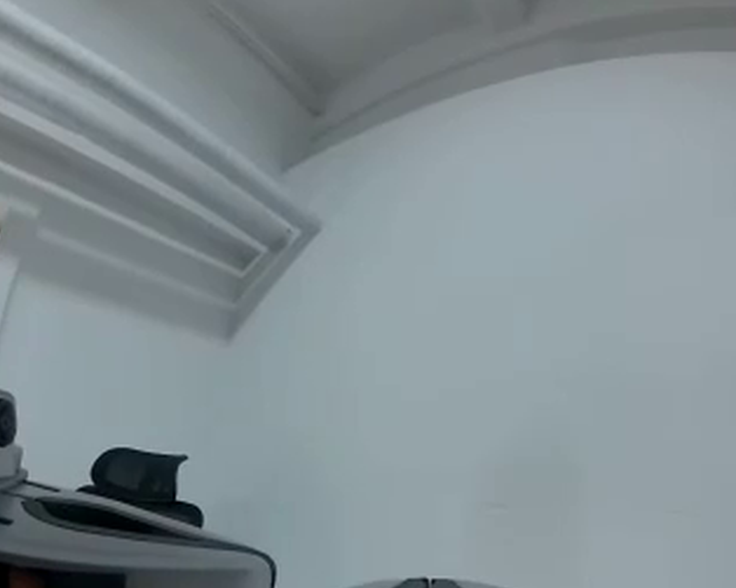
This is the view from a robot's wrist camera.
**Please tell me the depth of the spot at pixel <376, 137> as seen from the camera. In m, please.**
The depth is 1.63 m.

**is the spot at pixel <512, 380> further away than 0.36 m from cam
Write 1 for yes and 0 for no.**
1

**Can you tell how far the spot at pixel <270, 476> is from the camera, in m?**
Approximately 1.20 m.

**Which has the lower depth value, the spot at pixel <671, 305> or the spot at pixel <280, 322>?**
The spot at pixel <671, 305> is in front.

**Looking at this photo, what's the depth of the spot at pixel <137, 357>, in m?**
The depth is 1.33 m.

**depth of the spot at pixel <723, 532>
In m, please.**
0.40 m, roughly.

